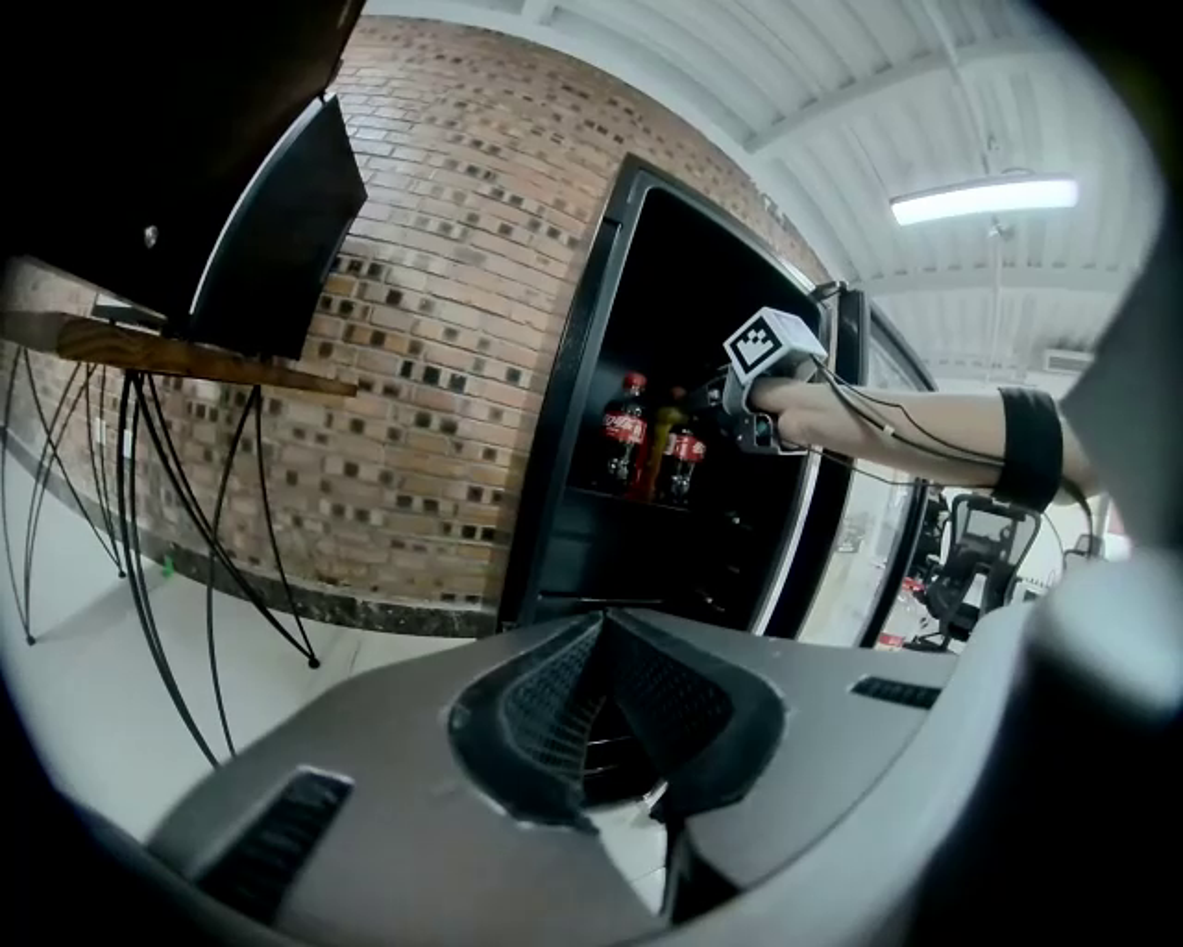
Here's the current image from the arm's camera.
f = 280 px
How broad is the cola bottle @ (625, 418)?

5.7 cm.

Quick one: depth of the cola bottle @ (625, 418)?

34.6 cm.

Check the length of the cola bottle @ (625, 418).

16.3 cm.

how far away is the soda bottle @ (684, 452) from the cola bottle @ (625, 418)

11.0 cm.

